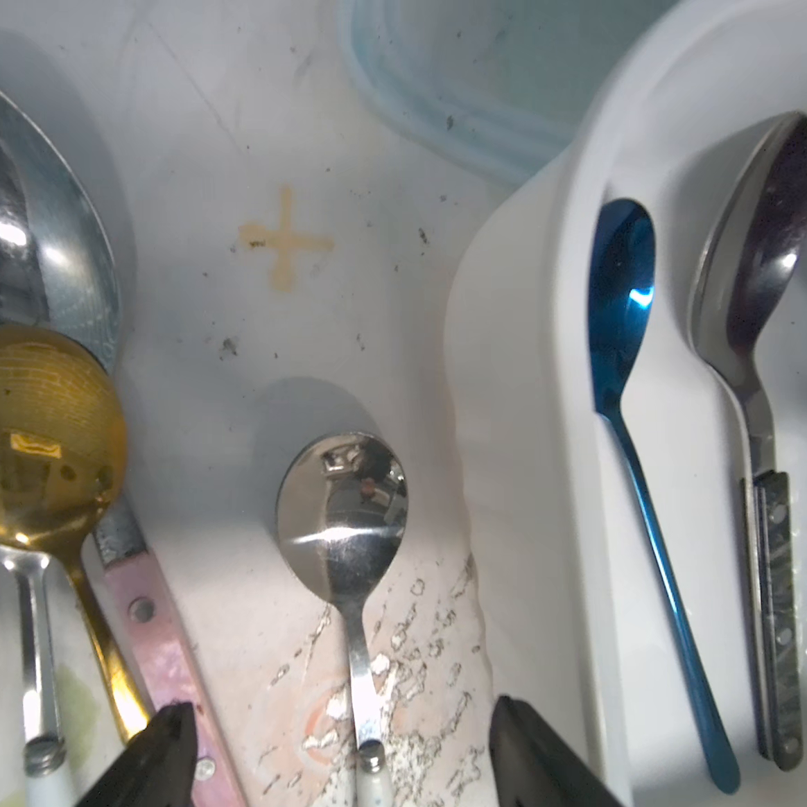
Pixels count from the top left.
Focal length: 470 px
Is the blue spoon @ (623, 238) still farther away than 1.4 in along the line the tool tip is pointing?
yes
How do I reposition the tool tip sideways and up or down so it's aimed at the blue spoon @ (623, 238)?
3 in right and 3 in up should do it.
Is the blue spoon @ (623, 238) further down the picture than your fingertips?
No.
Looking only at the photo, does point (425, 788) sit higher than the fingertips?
No.
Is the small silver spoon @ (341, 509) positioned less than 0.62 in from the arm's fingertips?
no
